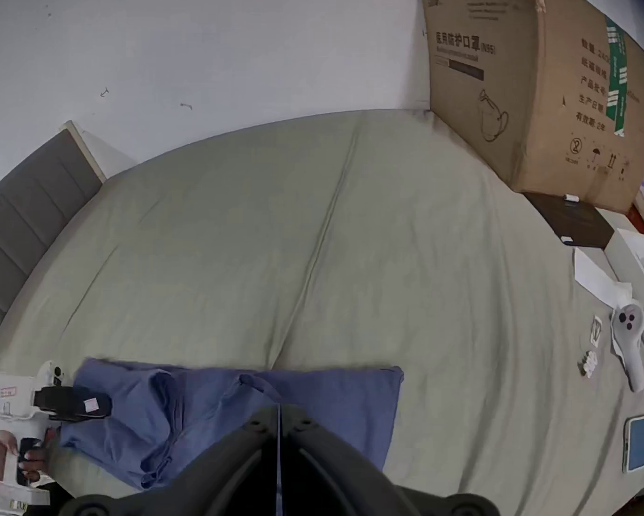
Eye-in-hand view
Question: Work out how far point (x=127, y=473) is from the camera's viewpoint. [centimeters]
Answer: 17.2 centimeters

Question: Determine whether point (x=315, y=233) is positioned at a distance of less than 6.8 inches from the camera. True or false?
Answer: false

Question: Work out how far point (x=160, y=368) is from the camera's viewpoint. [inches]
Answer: 11.1 inches

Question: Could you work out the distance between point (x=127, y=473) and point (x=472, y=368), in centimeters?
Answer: 41.1 centimeters

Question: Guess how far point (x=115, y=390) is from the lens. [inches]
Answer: 9.7 inches

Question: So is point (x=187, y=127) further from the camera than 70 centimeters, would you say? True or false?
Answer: true

